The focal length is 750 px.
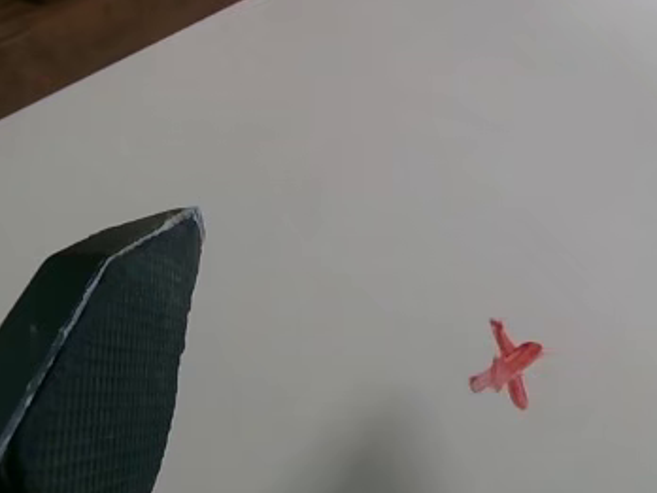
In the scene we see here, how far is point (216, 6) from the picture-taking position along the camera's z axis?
0.24m

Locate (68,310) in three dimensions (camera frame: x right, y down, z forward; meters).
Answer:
(-0.024, 0.006, 0.071)

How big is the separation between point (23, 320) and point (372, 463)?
0.285 ft

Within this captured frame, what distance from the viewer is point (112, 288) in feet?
0.25

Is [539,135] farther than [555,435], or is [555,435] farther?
[539,135]

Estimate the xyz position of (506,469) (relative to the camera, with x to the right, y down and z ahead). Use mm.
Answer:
(34, 43, 145)

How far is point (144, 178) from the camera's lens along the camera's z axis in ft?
0.62

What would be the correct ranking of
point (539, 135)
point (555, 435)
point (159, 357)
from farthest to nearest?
point (539, 135) > point (555, 435) > point (159, 357)

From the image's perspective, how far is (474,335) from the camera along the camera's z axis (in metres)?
0.17

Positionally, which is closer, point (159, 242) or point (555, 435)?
point (159, 242)

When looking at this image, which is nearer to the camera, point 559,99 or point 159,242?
point 159,242

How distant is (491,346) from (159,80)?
120 millimetres

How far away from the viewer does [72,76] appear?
0.672 feet

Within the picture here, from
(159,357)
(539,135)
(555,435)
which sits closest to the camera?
(159,357)

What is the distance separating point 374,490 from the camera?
0.14 m

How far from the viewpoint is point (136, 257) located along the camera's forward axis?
0.09 m

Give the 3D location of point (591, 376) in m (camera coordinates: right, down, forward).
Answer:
(0.057, 0.028, 0.161)

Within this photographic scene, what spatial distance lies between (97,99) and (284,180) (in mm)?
58

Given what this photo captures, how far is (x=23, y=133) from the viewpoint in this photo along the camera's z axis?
19.3 cm

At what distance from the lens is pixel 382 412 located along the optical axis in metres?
0.15

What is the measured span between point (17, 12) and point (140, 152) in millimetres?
46
